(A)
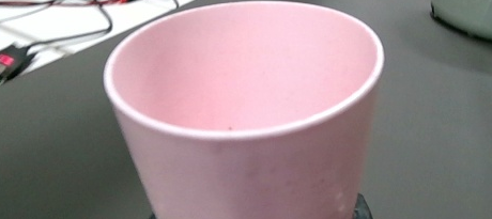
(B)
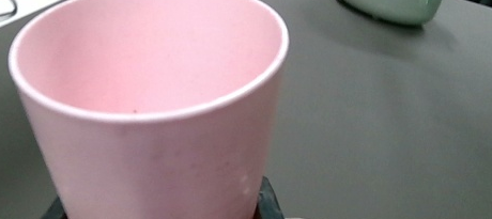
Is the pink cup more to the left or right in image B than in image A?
Left.
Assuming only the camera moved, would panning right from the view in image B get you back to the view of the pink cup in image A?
No.
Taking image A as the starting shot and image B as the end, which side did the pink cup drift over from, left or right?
Right.
